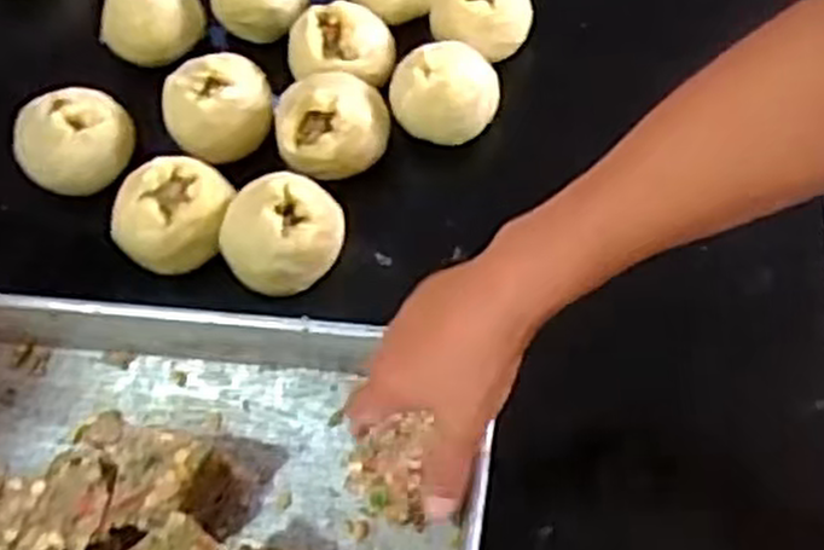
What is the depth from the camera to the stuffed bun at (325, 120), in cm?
66.3
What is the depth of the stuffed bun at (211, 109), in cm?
67.7
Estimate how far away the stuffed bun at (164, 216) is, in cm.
61.9
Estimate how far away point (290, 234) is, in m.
0.584
